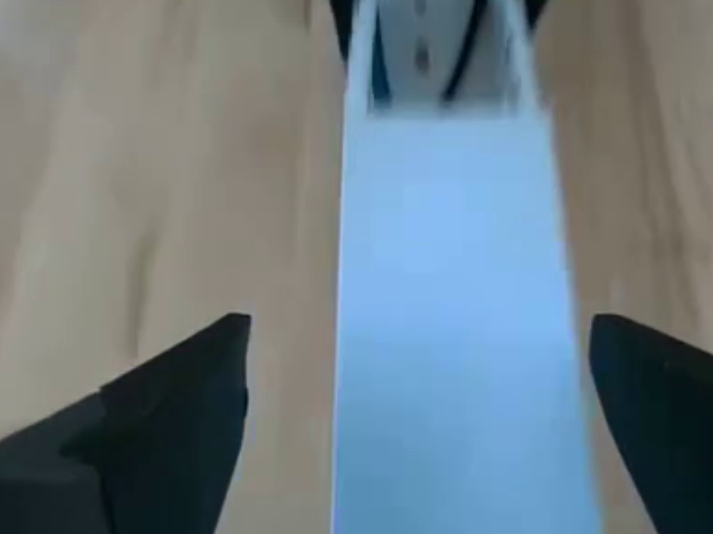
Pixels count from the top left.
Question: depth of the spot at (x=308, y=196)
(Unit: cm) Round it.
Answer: 20 centimetres

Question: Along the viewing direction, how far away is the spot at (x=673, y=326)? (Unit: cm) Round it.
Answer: 18 centimetres

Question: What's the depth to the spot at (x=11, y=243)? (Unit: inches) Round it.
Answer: 8 inches

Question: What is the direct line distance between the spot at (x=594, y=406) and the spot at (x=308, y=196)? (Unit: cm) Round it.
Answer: 11 centimetres

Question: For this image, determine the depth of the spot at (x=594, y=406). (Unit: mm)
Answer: 169 millimetres

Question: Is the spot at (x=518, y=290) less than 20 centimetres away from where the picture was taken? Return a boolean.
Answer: true

